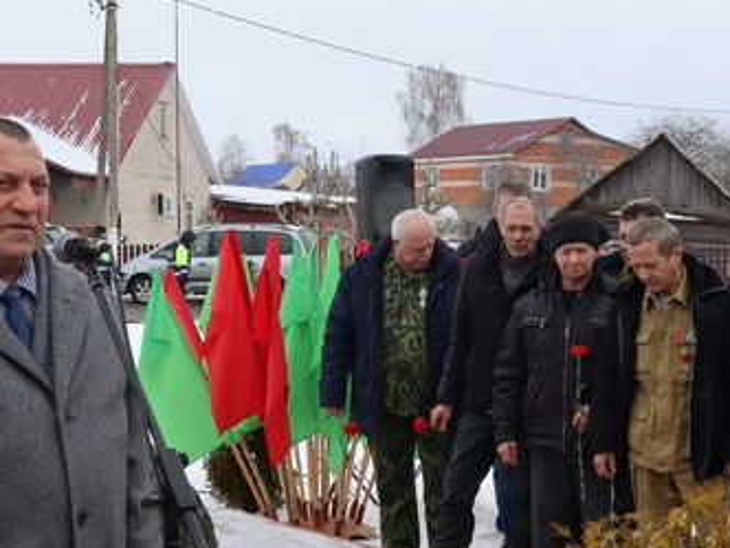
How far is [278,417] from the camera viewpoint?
23.9ft

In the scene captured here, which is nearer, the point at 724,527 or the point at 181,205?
the point at 724,527

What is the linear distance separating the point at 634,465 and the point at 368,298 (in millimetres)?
1924

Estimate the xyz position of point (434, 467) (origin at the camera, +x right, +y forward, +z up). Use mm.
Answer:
(349, 6846, -971)

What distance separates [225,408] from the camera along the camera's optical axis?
7310 millimetres

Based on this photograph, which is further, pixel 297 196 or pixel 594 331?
pixel 297 196

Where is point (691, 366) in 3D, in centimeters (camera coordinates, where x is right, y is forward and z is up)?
(125, 515, -36)

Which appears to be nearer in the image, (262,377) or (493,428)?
(493,428)

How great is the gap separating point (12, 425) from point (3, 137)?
20.7 inches

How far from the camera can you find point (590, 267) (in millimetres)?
5722

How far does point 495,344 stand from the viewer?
6.32 metres

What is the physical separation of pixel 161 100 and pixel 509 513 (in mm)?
34588

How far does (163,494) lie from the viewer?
2.85m

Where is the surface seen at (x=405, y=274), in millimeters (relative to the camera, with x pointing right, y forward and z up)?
(205, 6806, -1)

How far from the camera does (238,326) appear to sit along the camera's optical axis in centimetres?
734

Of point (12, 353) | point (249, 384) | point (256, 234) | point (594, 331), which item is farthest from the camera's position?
point (256, 234)

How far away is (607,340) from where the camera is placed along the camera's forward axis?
542 centimetres

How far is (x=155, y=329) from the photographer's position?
7.33 meters

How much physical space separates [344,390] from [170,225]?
35436 millimetres

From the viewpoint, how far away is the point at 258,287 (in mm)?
7535

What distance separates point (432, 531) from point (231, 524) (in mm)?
984

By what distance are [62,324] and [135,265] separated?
78.3 feet

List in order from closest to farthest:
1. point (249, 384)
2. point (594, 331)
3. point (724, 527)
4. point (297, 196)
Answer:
point (724, 527) → point (594, 331) → point (249, 384) → point (297, 196)
